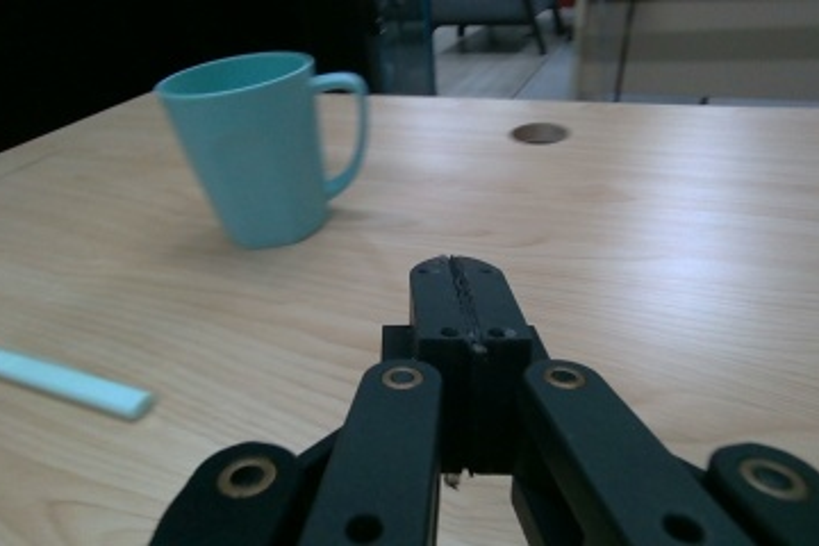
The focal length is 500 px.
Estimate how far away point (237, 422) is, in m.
0.207
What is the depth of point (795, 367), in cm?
20.2
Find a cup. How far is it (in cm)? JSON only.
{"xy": [237, 101], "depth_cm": 24.1}
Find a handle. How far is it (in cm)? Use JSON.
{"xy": [342, 80], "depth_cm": 28.8}
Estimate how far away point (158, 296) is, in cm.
28.5
